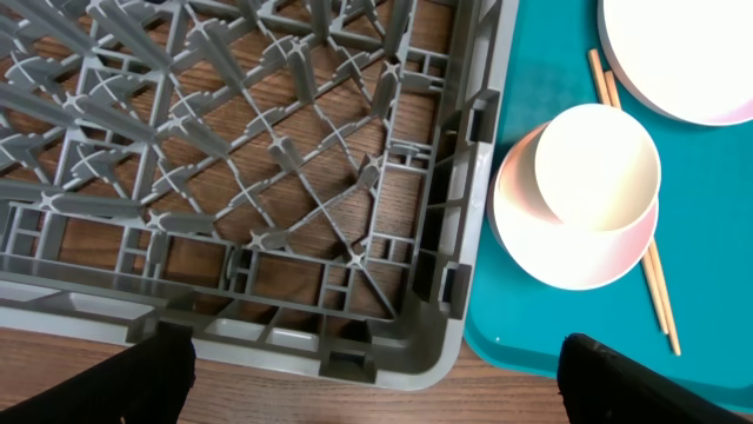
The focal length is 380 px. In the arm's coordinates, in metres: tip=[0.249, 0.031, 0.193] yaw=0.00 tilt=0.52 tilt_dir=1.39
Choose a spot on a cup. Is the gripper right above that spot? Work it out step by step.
Cup: pixel (594, 165)
Going straight down, the gripper lands at: (348, 270)
Gap right in the picture ≈ 0.142 m
Gap up in the picture ≈ 0.070 m
Picture right, in the arm's axes = (cos(yaw), sin(yaw)) = (cos(0.00), sin(0.00)) = (1.000, 0.000)
Picture up, in the arm's axes = (-sin(yaw), cos(yaw)) = (0.000, 1.000)
Move = gap right × picture right + gap up × picture up = 0.142 × (1.000, 0.000) + 0.070 × (0.000, 1.000) = (0.142, 0.070) m
Goal = tip + move = (0.249, 0.031) + (0.142, 0.070) = (0.391, 0.101) m
Distance to move = √(0.142² + 0.070²) = 0.158 m
Lined up (within 0.02 m)? 0.158 ≥ 0.02, so no
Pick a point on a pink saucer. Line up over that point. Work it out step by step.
Pink saucer: pixel (565, 265)
Going straight down, the gripper lands at: (348, 270)
Gap right in the picture ≈ 0.151 m
Gap up in the picture ≈ 0.007 m
Picture right, in the arm's axes = (cos(yaw), sin(yaw)) = (cos(0.00), sin(0.00)) = (1.000, 0.000)
Picture up, in the arm's axes = (-sin(yaw), cos(yaw)) = (0.000, 1.000)
Move = gap right × picture right + gap up × picture up = 0.151 × (1.000, 0.000) + 0.007 × (0.000, 1.000) = (0.151, 0.007) m
Goal = tip + move = (0.249, 0.031) + (0.151, 0.007) = (0.400, 0.038) m
Distance to move = √(0.151² + 0.007²) = 0.151 m
Lined up before the move (within 0.02 m)? 0.151 ≥ 0.02, so no
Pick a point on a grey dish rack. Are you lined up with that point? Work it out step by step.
Grey dish rack: pixel (294, 177)
Going straight down, the gripper lands at: (348, 270)
Gap right in the picture ≈ -0.042 m
Gap up in the picture ≈ 0.070 m
Picture right, in the arm's axes = (cos(yaw), sin(yaw)) = (cos(0.00), sin(0.00)) = (1.000, 0.000)
Picture up, in the arm's axes = (-sin(yaw), cos(yaw)) = (0.000, 1.000)
Move = gap right × picture right + gap up × picture up = -0.042 × (1.000, 0.000) + 0.070 × (0.000, 1.000) = (-0.042, 0.070) m
Goal = tip + move = (0.249, 0.031) + (-0.042, 0.070) = (0.207, 0.101) m
Distance to move = √((-0.042)² + 0.070²) = 0.082 m
Lined up (within 0.02 m)? 0.082 ≥ 0.02, so no
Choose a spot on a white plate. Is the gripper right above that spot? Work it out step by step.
White plate: pixel (681, 59)
Going straight down, the gripper lands at: (348, 270)
Gap right in the picture ≈ 0.276 m
Gap up in the picture ≈ 0.177 m
Picture right, in the arm's axes = (cos(yaw), sin(yaw)) = (cos(0.00), sin(0.00)) = (1.000, 0.000)
Picture up, in the arm's axes = (-sin(yaw), cos(yaw)) = (0.000, 1.000)
Move = gap right × picture right + gap up × picture up = 0.276 × (1.000, 0.000) + 0.177 × (0.000, 1.000) = (0.276, 0.177) m
Goal = tip + move = (0.249, 0.031) + (0.276, 0.177) = (0.525, 0.208) m
Distance to move = √(0.276² + 0.177²) = 0.328 m
Lined up (within 0.02 m)? 0.328 ≥ 0.02, so no
